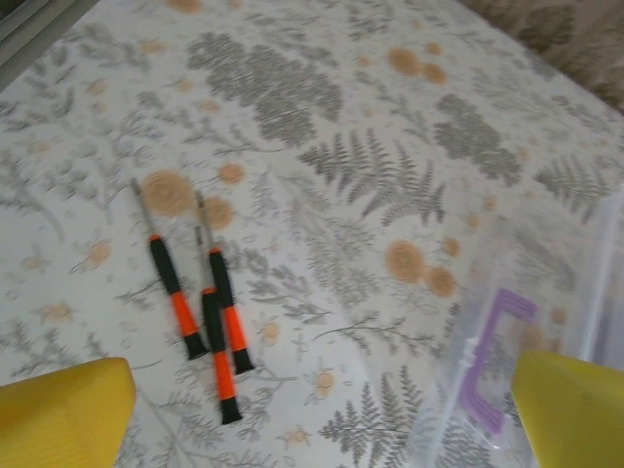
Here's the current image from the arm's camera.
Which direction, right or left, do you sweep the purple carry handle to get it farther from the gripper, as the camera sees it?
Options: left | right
right
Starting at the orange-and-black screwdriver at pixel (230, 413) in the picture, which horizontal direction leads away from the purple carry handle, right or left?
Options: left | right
left
